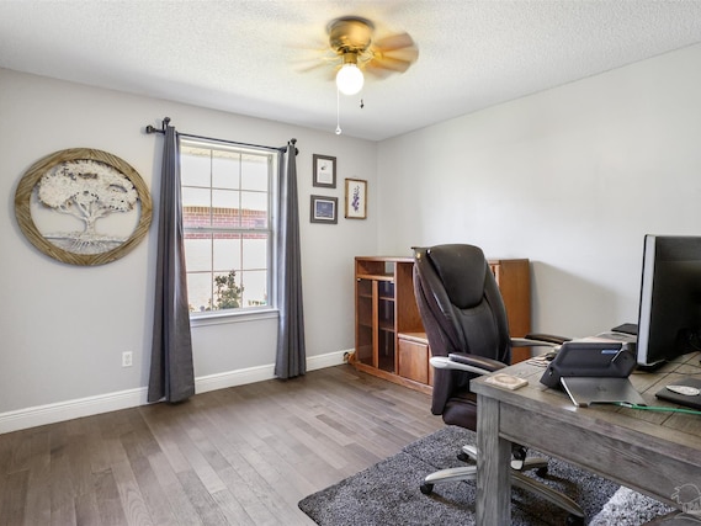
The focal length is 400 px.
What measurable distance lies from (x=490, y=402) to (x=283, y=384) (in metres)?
2.70

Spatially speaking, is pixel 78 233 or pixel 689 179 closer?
pixel 689 179

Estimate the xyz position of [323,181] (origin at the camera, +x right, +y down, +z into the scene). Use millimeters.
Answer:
(-283, -838, 4118)

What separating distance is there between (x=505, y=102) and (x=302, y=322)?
2.61m

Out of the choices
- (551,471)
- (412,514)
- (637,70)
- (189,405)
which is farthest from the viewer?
(189,405)

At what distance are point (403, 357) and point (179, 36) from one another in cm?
289

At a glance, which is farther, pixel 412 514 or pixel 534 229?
pixel 534 229

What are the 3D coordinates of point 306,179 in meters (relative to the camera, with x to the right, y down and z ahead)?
(-0.45, -0.84, 4.00)

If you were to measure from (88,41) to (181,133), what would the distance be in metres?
1.02

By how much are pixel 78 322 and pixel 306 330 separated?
75.6 inches

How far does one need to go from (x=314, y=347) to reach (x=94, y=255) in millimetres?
2129

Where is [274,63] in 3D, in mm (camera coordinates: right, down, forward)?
(-499, -1299, 2596)

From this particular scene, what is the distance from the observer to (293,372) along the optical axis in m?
3.75

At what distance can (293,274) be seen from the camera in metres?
3.75

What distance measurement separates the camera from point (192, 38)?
7.48ft

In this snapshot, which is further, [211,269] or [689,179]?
[211,269]

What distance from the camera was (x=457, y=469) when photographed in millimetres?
1929

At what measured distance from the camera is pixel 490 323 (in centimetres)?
205

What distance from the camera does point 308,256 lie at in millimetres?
4034

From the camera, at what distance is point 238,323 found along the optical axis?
3627 mm

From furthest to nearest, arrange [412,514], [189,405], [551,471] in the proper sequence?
[189,405], [551,471], [412,514]

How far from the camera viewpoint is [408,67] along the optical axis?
2.64 metres

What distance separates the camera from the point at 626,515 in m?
1.60
